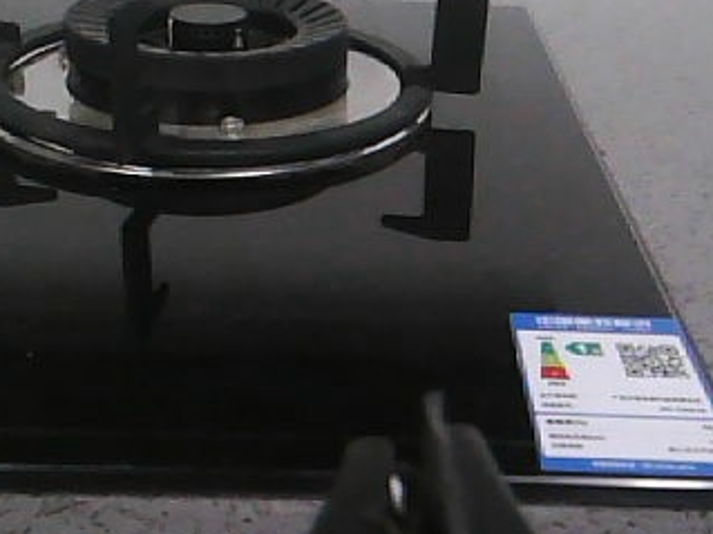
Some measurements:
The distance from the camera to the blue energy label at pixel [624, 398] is 26.4 cm.
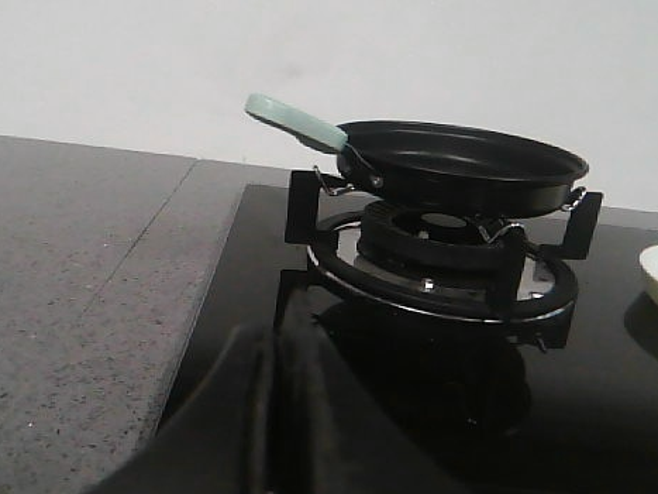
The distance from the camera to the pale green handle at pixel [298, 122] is 35.9 cm.
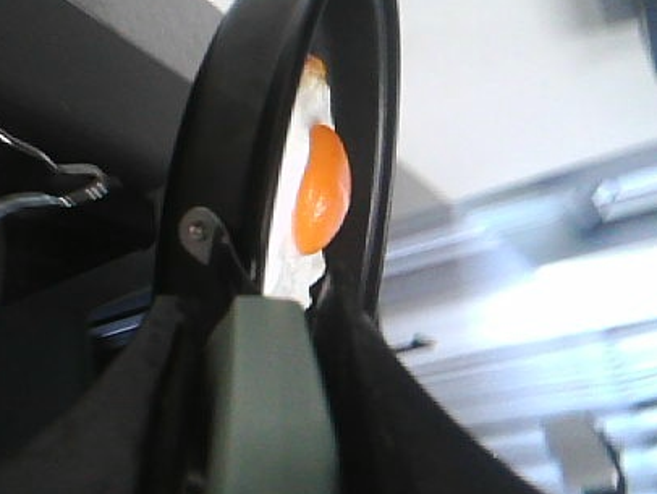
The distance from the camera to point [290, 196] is 20.8 cm.
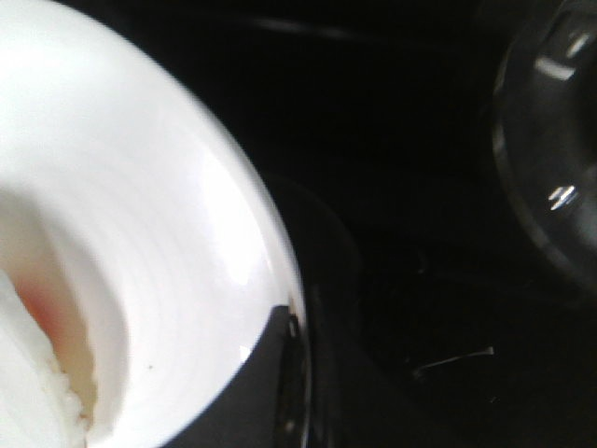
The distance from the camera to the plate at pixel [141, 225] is 13.2 cm.
